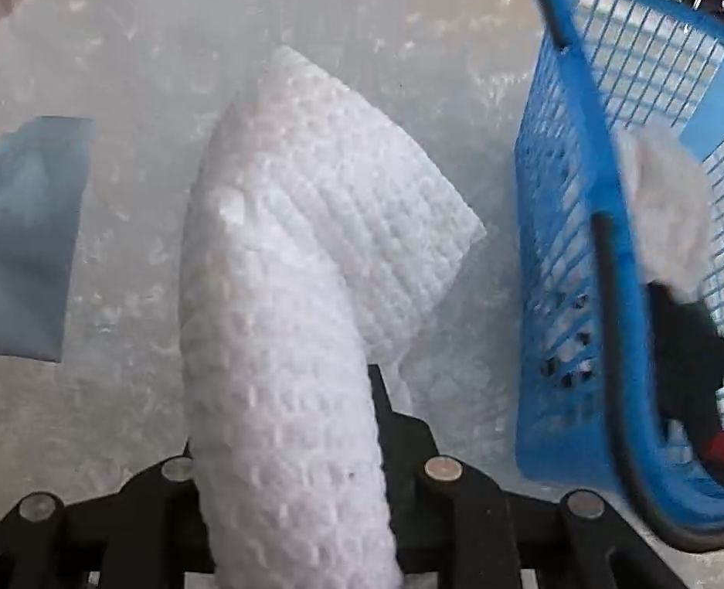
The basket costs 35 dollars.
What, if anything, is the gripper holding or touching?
The gripper is holding a white, bumpy-textured sheet that looks like a cloth or paper towel.
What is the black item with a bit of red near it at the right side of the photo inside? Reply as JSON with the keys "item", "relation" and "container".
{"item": "black item", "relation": "in", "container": "blue plastic basket"}
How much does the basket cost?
The basket costs 35 dollars.
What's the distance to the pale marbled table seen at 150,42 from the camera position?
Approximately 27.8cm.
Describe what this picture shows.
A black gripper holds a white textured sheet above a pale mottled surface, with a blue plastic basket of items on the right and a flat grey-blue item on the left.
